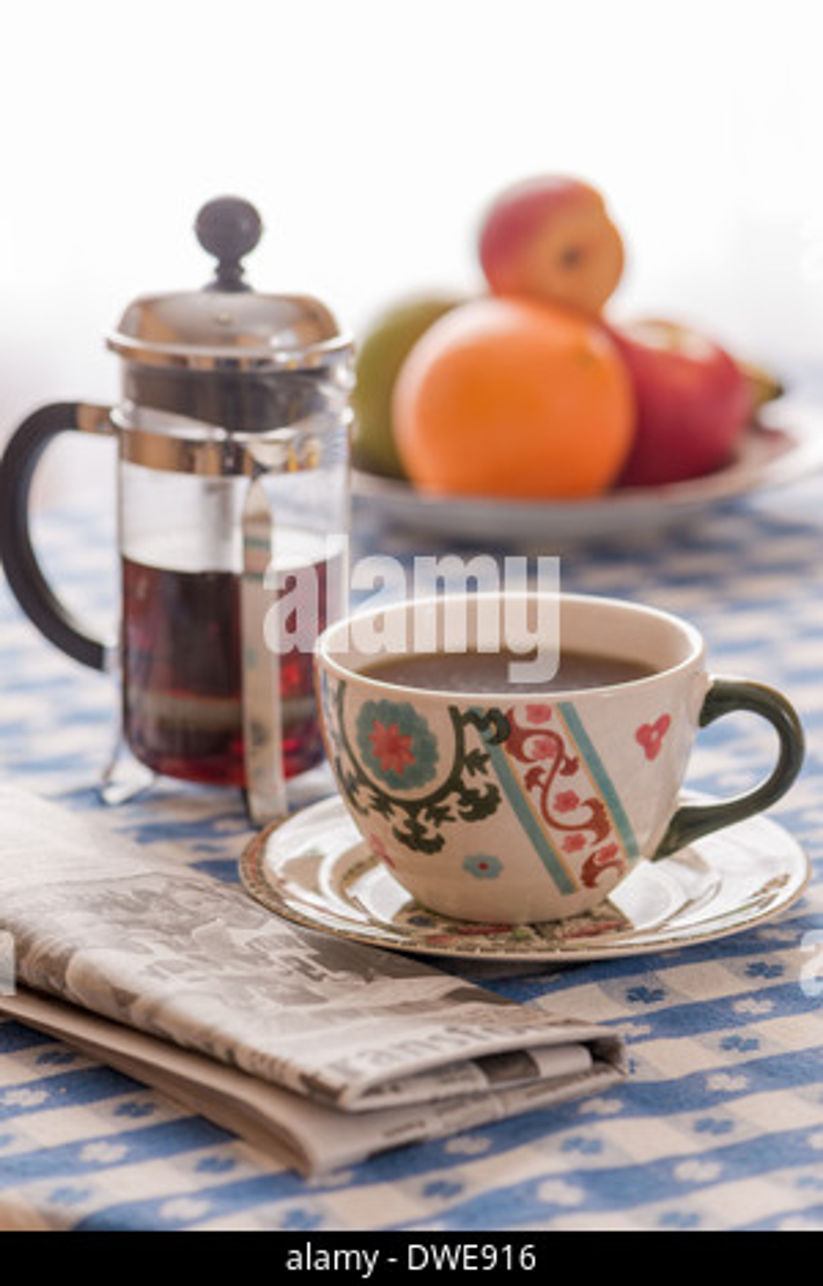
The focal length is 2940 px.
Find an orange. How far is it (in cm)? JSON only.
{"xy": [514, 404], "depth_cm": 108.7}
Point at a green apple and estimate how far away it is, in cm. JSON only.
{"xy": [385, 374], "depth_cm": 117.6}
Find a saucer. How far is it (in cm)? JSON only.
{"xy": [618, 928], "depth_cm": 77.5}
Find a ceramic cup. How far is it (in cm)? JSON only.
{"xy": [536, 760], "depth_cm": 75.8}
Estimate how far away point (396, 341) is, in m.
1.18
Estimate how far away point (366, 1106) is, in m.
0.68
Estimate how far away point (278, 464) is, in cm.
87.0
